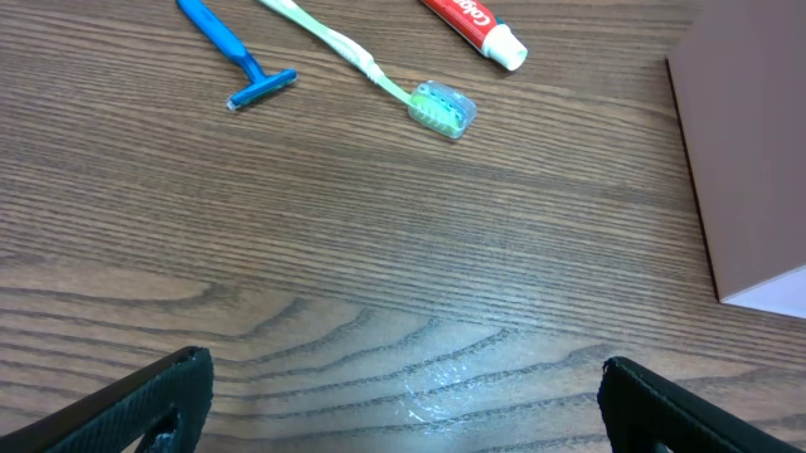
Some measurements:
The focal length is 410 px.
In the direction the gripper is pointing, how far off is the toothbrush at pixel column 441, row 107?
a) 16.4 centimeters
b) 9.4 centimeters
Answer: a
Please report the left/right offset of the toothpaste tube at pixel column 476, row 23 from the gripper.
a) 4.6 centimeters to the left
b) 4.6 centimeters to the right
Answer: b
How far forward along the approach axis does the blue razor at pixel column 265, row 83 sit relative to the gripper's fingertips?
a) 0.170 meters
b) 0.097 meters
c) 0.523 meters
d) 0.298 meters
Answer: a
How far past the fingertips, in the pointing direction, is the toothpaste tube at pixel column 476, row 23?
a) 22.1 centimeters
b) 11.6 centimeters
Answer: a
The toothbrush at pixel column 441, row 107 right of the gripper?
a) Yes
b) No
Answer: a
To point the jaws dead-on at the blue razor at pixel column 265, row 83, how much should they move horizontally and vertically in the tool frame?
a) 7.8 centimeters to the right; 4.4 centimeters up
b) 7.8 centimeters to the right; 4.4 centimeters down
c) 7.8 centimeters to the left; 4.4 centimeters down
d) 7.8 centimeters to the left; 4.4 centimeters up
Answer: d
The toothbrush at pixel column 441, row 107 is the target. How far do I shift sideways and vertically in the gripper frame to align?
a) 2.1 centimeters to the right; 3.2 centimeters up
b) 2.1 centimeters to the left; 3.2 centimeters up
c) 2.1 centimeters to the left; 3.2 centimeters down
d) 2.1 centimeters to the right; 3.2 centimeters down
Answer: a
